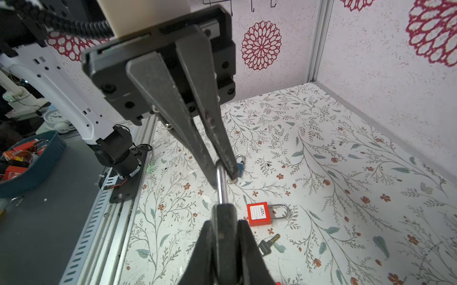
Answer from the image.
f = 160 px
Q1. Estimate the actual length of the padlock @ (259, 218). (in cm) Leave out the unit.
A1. 9.2

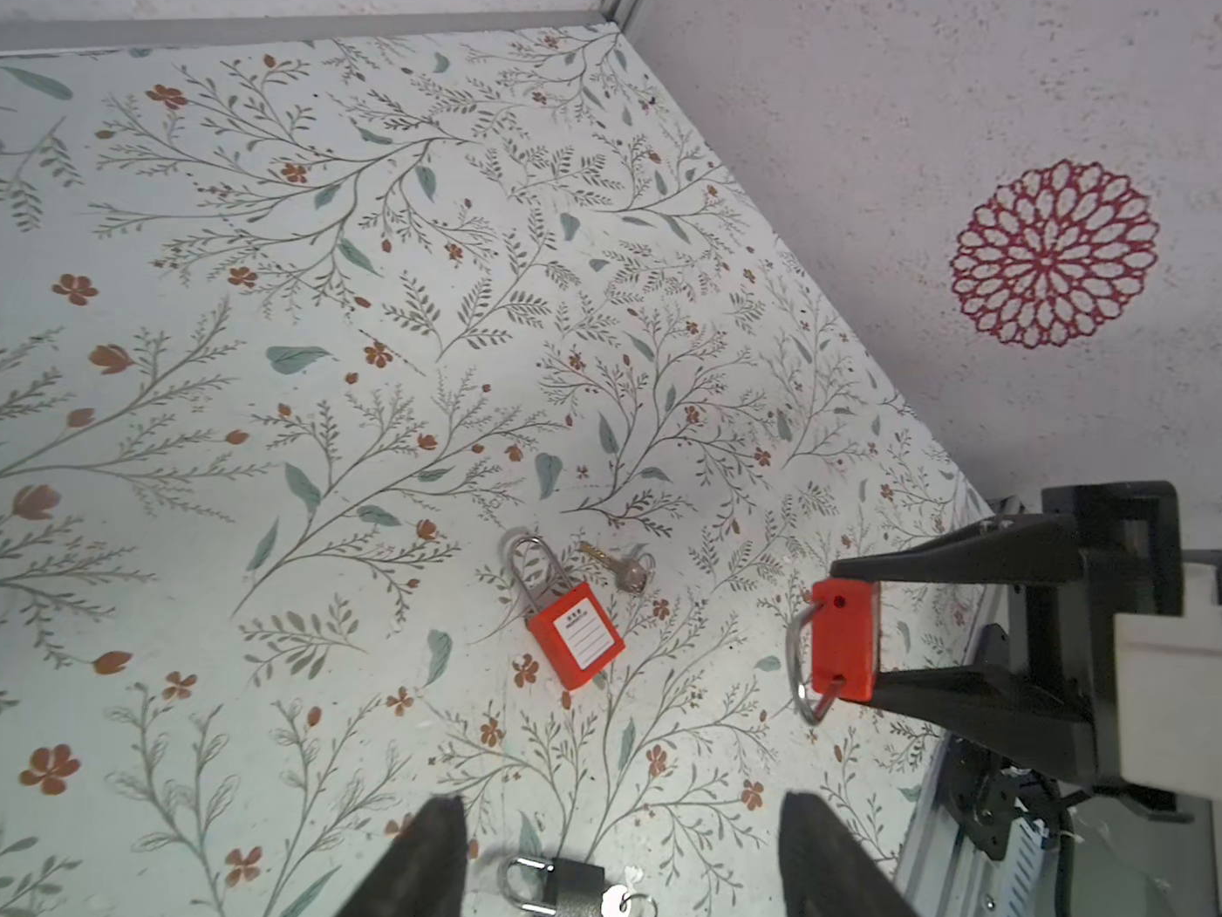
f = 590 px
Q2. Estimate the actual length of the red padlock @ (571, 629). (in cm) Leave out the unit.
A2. 9.1

